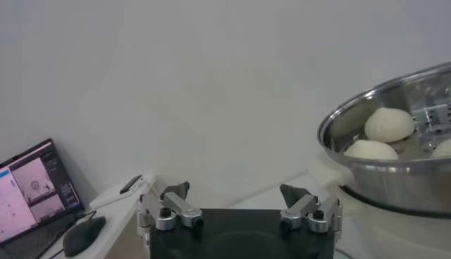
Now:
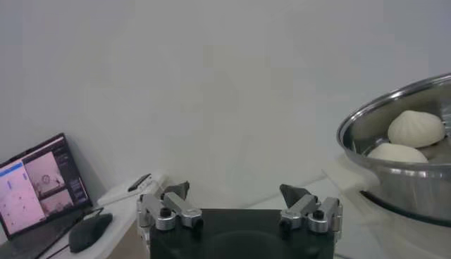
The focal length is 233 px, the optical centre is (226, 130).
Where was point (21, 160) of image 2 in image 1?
[8, 167]
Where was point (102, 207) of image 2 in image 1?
[95, 210]
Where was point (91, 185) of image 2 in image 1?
[82, 189]
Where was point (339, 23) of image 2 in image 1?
[319, 23]
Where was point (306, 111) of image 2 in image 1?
[291, 109]
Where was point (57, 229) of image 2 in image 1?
[50, 235]
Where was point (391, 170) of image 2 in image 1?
[365, 167]
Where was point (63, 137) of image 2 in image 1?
[51, 142]
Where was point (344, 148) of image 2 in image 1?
[324, 147]
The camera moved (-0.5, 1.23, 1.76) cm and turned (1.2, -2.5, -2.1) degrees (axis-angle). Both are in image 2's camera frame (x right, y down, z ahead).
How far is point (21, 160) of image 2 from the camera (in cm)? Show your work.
Same point in image 1: (8, 167)
Lens distortion: small
With the camera's turn undone = (8, 167) rotated by (-1.2, 2.5, 2.1) degrees = (24, 163)
Shift in x = 24 - 21 = 3 px, too small to triangulate
Depth ≈ 75.7 cm
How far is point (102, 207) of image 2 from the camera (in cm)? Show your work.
Same point in image 1: (95, 210)
Lens distortion: small
With the camera's turn undone = (95, 210) rotated by (-1.2, 2.5, 2.1) degrees = (104, 209)
Shift in x = 104 - 102 = 2 px, too small to triangulate
Depth ≈ 67.1 cm
